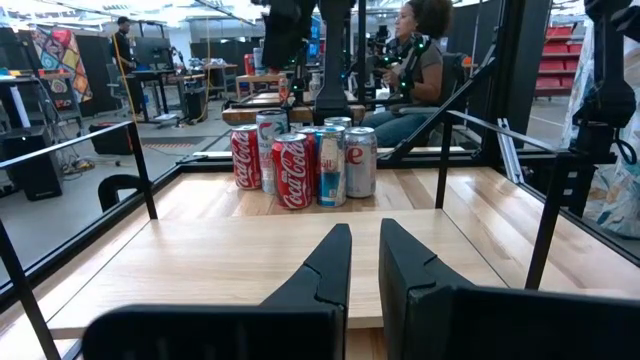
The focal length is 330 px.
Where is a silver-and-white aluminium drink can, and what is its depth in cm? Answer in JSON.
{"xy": [361, 143], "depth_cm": 56.5}
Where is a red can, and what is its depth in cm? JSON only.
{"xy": [245, 153], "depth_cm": 63.1}
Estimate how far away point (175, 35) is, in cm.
449.3
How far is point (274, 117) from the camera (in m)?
0.60
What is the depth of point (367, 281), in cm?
31.1
